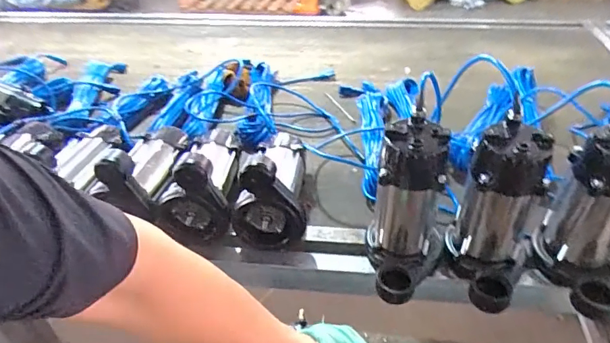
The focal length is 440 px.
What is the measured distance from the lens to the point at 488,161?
0.571 m

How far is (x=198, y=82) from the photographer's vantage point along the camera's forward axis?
116.0 cm

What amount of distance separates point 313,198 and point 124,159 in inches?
13.60

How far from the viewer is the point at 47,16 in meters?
1.867

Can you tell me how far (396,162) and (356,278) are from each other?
22.3cm

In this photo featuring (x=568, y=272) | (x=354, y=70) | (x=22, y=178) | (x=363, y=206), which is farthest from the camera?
(x=354, y=70)

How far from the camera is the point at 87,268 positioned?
301 mm

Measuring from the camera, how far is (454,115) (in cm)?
136.9

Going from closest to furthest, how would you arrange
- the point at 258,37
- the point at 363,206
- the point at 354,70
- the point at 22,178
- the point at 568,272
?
the point at 22,178, the point at 568,272, the point at 363,206, the point at 354,70, the point at 258,37

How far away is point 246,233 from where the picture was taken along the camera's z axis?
2.460 feet

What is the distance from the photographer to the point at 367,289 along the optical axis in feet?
2.314

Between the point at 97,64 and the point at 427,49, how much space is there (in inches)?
40.92

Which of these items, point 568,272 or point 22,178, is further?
point 568,272

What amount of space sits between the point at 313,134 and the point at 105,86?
630 mm

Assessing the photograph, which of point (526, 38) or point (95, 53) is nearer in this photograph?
point (526, 38)

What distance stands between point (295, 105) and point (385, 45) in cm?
47.0

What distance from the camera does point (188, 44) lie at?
4.875 feet

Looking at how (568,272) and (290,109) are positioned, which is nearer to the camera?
(568,272)

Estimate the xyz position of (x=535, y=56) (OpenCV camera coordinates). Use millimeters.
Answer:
(696, -347, 1318)

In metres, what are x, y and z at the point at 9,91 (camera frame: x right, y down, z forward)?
(-0.718, -0.194, 1.059)

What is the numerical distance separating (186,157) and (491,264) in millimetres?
494

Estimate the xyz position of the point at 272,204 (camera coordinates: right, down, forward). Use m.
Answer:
(-0.052, 0.053, 0.697)

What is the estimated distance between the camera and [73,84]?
120.5cm
